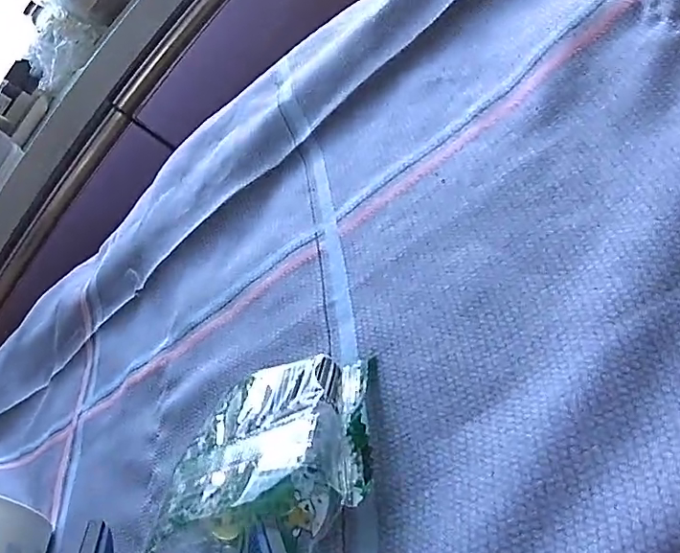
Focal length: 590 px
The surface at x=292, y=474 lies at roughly 12.1 centimetres from the camera.
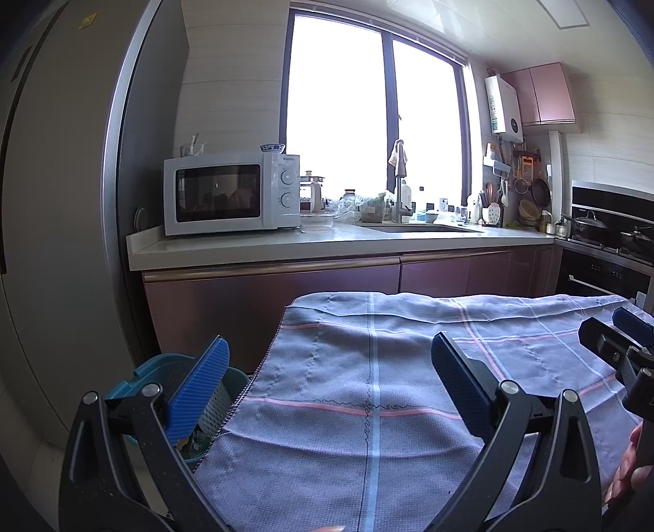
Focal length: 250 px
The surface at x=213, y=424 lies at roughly 27.2 centimetres from the camera.
